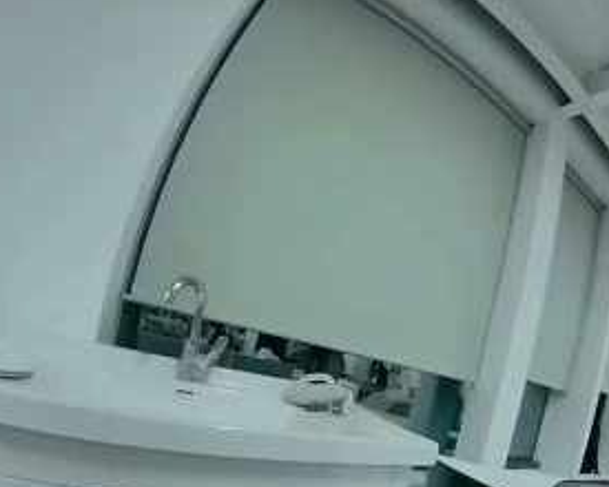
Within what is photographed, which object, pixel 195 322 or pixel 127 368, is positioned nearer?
pixel 127 368

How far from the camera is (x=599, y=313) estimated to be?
5.901 feet

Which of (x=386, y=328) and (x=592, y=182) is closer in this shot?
(x=386, y=328)

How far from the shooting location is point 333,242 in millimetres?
1381

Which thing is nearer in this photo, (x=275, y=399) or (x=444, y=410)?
(x=275, y=399)

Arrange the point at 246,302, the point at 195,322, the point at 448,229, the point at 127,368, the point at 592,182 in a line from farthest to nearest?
the point at 592,182 → the point at 448,229 → the point at 246,302 → the point at 195,322 → the point at 127,368

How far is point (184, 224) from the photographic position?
1.239 metres

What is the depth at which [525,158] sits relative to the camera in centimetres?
185.0

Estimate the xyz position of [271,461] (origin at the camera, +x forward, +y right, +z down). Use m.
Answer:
(0.521, -0.081, 0.370)

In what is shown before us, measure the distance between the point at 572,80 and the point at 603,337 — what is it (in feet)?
5.692

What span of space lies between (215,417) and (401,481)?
1.370 ft

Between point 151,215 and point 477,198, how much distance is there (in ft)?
4.831

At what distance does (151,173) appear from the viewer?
3.708 feet

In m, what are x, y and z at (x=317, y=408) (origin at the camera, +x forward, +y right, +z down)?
(0.885, 0.018, 0.458)

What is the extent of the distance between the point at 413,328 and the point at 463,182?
0.819 m

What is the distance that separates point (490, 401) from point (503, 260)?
805 millimetres

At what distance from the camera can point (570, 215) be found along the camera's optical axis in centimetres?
198.6

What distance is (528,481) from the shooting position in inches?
42.34

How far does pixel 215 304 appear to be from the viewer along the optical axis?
1.212 m

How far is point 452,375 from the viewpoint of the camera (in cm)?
143.5

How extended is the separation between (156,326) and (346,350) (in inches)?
29.76

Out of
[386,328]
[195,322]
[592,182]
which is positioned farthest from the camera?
[592,182]

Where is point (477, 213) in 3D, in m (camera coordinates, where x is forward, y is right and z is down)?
(1.652, 0.870, -0.202)
